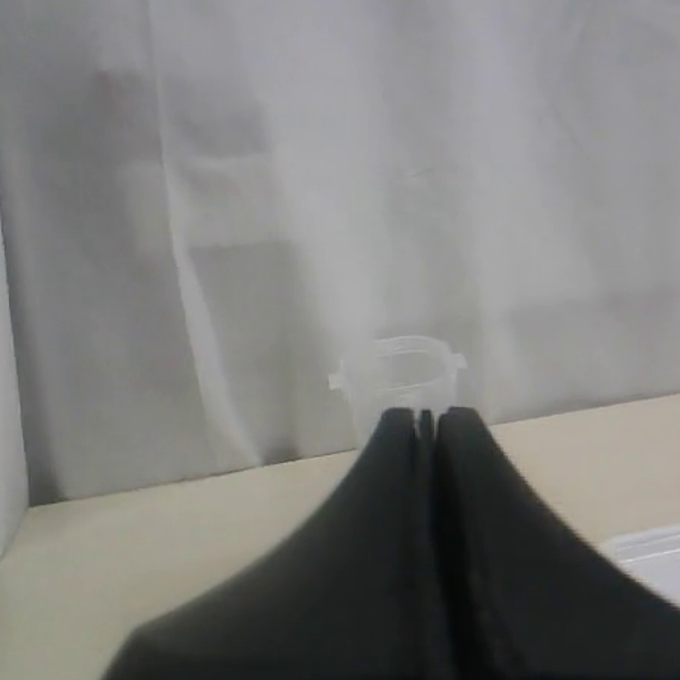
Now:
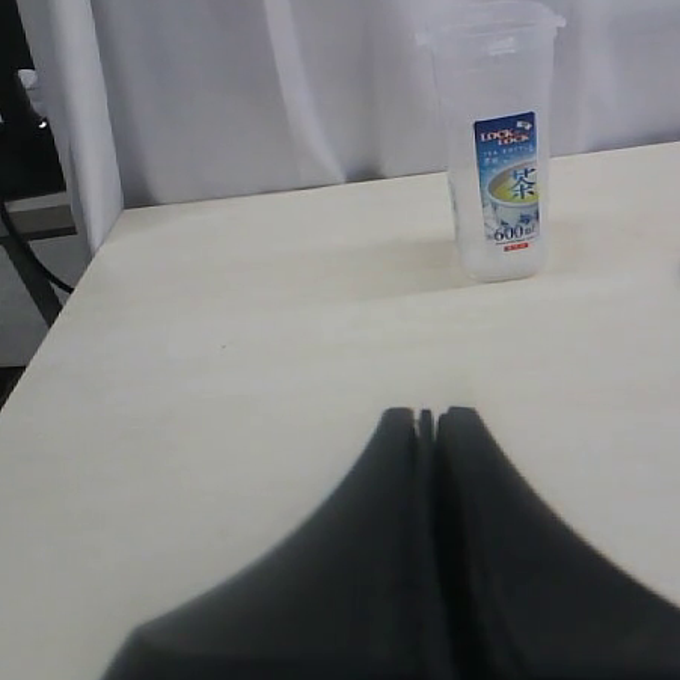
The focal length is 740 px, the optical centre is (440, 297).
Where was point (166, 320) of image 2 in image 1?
[70, 665]
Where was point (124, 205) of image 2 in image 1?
[29, 505]
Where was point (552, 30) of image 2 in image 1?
[453, 368]
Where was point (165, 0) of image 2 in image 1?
[87, 317]
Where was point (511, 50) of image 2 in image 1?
[418, 397]
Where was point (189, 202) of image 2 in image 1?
[99, 496]
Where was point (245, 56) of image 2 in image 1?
[165, 361]
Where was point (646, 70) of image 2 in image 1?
[543, 351]
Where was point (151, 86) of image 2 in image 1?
[68, 392]
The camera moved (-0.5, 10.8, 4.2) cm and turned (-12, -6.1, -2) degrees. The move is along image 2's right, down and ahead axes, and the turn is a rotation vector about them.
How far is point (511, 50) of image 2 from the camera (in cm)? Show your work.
Match in image 1: (418, 397)
Lens distortion: small
Without the rotation = (418, 397) rotated by (12, 6.1, 2) degrees = (496, 242)
Shift in y = 242 − 50 = 192 px
Pixels from centre = 242 − 297 = -55 px
Depth = (focal length × move down − pixels from centre × move ahead) ÷ shift = (740 × 10.8 − (-55) × 4.2) ÷ 192 = (7992 − (-231)) ÷ 192 = 8223 ÷ 192 = 42.8 cm
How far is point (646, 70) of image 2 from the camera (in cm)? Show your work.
Match in image 1: (543, 351)
Lens distortion: small
Without the rotation = (543, 351) rotated by (12, 6.1, 2) degrees = (627, 200)
Shift in y = 200 − 70 = 130 px
Pixels from centre = 200 − 297 = -97 px
Depth = (focal length × move down − pixels from centre × move ahead) ÷ shift = (740 × 10.8 − (-97) × 4.2) ÷ 130 = (7992 − (-407.4)) ÷ 130 = 8399.4 ÷ 130 = 64.6 cm
